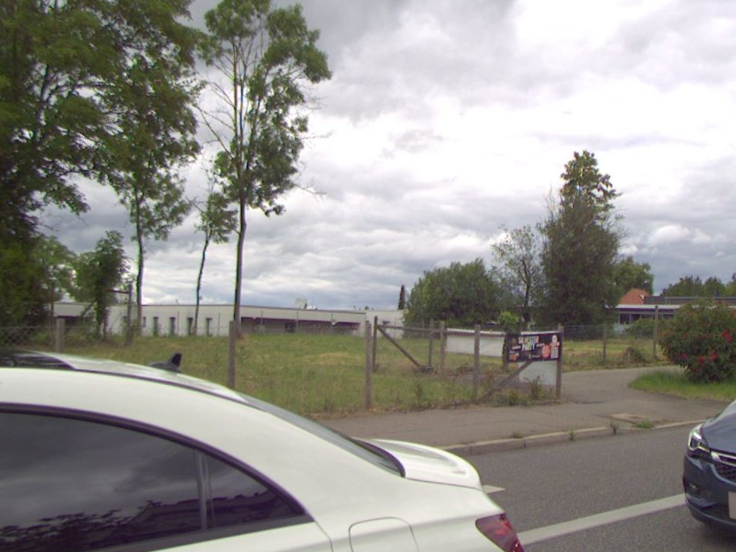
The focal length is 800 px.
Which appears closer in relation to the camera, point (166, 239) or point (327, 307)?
point (166, 239)

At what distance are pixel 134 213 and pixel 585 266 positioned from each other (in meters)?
34.0

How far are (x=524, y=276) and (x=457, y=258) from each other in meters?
7.27

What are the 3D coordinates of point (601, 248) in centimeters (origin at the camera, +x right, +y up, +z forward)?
(1730, 193, 5870)

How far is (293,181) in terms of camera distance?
113 feet

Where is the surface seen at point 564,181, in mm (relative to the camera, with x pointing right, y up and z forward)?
(16341, 7423, 66073)

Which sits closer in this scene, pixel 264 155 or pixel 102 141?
pixel 102 141

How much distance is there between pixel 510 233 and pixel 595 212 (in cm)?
1016

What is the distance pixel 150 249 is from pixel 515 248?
31211 mm

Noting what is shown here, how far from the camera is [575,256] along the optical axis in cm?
6190

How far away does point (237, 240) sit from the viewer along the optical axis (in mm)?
33385

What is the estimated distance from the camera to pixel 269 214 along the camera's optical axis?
32906 mm

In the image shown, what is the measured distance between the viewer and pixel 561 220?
192ft

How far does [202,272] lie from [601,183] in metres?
36.5

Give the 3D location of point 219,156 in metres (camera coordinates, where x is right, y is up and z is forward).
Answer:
(-7.66, 5.94, 42.29)

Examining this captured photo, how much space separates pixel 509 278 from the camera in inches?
2359

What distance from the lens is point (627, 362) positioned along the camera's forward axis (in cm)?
2437

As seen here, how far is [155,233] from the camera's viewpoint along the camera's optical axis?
3995cm

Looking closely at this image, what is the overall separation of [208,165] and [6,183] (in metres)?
16.2

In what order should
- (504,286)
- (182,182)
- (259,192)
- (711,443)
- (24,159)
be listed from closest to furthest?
(711,443) < (24,159) < (259,192) < (182,182) < (504,286)

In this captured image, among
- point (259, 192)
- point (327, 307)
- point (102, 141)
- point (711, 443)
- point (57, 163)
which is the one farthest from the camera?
point (327, 307)

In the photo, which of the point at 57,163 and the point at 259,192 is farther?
the point at 259,192

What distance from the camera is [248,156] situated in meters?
33.4
